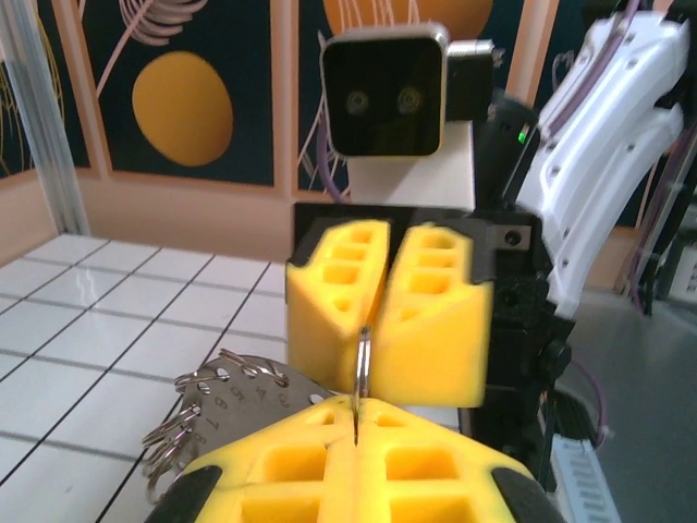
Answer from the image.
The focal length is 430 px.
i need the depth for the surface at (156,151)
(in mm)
It's about 751 mm away.
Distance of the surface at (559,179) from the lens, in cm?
Approximately 30.1 cm.
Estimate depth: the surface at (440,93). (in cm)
Around 14.0 cm.
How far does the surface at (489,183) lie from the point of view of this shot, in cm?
Maybe 22.4 cm.
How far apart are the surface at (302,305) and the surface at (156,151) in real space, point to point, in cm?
Roughly 74.6 cm in a straight line.
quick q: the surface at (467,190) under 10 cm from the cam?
No
